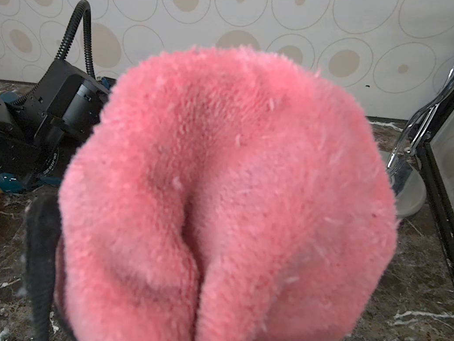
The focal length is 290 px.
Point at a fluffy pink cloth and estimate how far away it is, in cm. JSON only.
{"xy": [227, 202], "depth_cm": 7.5}
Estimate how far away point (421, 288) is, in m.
0.427
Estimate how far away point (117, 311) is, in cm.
6.9
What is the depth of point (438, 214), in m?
0.513
